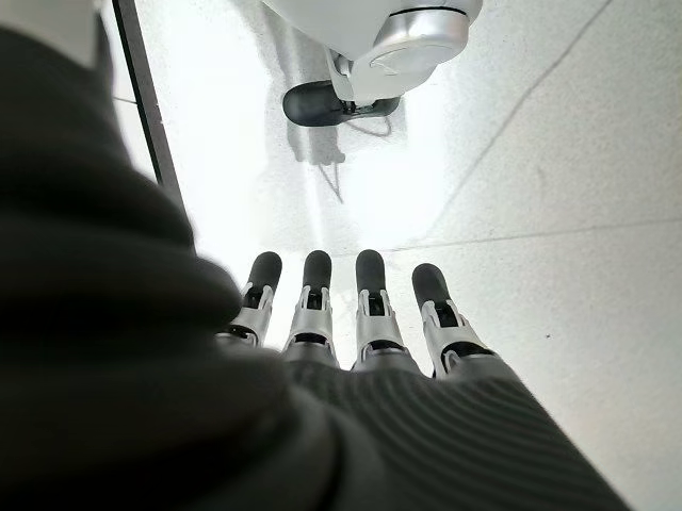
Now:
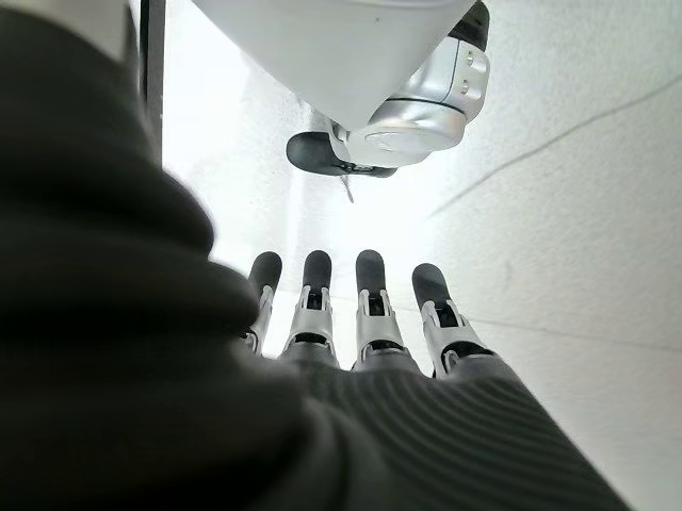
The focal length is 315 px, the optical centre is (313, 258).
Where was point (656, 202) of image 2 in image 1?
out of view
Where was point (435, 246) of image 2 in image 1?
[457, 173]
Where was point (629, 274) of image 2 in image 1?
[667, 144]
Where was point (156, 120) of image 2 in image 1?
[155, 127]
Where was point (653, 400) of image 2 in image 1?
out of view
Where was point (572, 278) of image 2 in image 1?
[610, 165]
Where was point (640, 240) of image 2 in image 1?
[669, 106]
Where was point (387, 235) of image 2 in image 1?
[406, 175]
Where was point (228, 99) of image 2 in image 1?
[218, 85]
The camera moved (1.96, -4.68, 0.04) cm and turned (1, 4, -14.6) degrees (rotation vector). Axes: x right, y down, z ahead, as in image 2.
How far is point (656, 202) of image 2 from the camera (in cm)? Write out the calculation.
Same point in image 1: out of view, so can't triangulate
Depth by eye ~ 41.7 cm
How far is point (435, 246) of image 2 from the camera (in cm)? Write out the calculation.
Same point in image 1: (457, 173)
Lens distortion: small
With the camera's turn undone = (457, 173) rotated by (-1, -4, 14.6) degrees = (446, 216)
Disparity in y = 216 - 246 = -30 px
Pixels from centre = 216 - 258 = -42 px
Depth = (focal length * move down - pixels from centre * move ahead) / disparity = (315 * (-4.68) - (-42) * 0.04) / (-30) = (-1474.2 - (-1.68)) / (-30) = -1472.52 / (-30) = 49.1 cm
